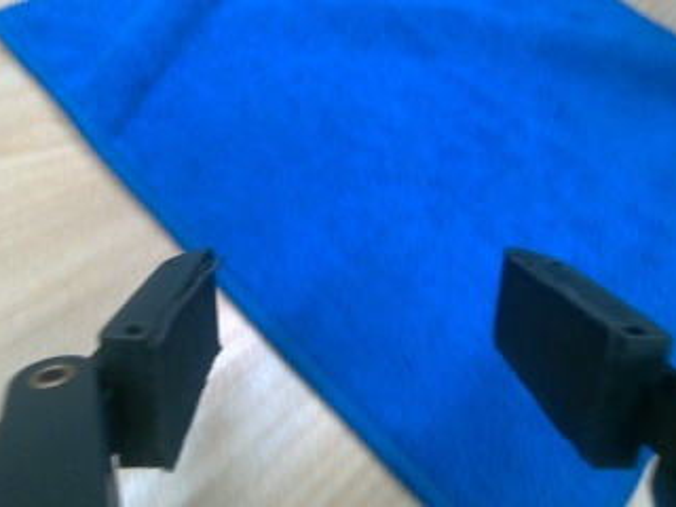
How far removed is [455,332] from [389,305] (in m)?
0.023

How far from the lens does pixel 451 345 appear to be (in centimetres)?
15.1

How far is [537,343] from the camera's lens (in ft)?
0.297

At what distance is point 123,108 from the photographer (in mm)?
175

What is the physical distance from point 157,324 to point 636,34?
0.309 metres

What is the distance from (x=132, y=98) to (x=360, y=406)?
0.478ft

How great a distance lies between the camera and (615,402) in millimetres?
74

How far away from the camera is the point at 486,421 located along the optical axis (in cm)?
14.1

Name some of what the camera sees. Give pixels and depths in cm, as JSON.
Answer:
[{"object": "cloth", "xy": [410, 201], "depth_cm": 17.7}]

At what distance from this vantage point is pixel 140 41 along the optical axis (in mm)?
193

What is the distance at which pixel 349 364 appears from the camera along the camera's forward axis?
0.143m

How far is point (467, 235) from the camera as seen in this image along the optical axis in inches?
6.83

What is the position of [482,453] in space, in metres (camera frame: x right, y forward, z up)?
(0.042, 0.137, -0.059)

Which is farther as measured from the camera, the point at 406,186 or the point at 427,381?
the point at 406,186

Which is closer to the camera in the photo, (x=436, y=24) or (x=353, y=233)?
(x=353, y=233)

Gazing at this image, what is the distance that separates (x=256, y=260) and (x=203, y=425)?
0.179 feet

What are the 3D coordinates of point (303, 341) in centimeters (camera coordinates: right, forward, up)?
(-1.1, 14.3, -2.7)
